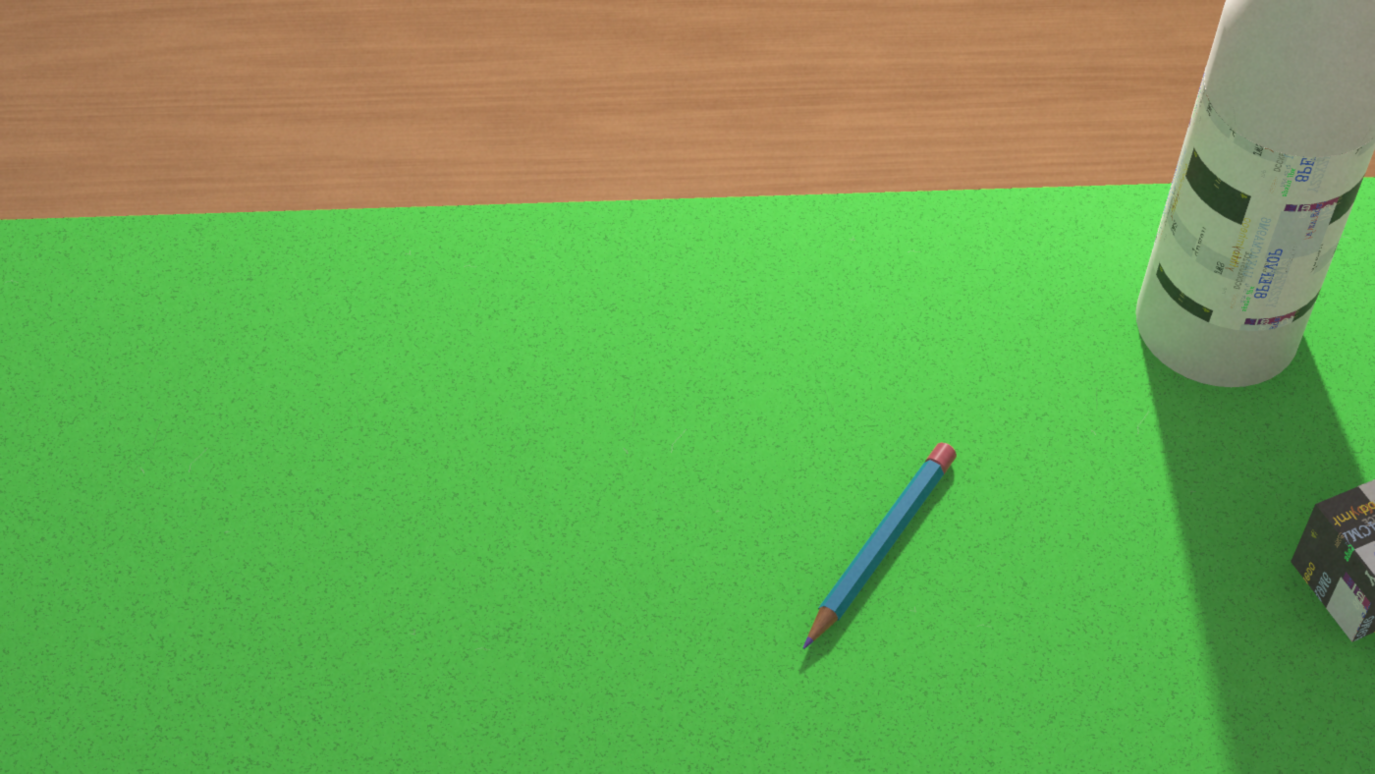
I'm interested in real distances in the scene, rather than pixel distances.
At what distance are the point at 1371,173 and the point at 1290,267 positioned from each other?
108.7 centimetres

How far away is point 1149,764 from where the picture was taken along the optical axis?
953mm

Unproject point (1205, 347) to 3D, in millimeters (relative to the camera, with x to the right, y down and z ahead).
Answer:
(231, -18, 1059)

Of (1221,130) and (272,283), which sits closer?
(1221,130)

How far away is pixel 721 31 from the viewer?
2.115 m

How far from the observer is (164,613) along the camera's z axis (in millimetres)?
978

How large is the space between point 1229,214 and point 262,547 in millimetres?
430

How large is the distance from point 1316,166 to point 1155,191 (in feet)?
0.622

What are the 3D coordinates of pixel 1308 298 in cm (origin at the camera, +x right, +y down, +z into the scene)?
(27.3, -3.9, 104.1)

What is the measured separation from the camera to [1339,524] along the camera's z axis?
38.44 inches

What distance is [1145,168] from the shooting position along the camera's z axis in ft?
6.666

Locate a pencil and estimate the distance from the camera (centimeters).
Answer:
(882,540), 100.4 centimeters

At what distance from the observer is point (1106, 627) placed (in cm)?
99.3

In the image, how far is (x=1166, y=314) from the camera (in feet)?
3.491

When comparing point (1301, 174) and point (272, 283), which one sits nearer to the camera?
point (1301, 174)

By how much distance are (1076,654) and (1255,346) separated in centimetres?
17.3

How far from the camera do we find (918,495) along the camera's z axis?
1020mm

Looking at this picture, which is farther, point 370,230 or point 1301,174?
point 370,230
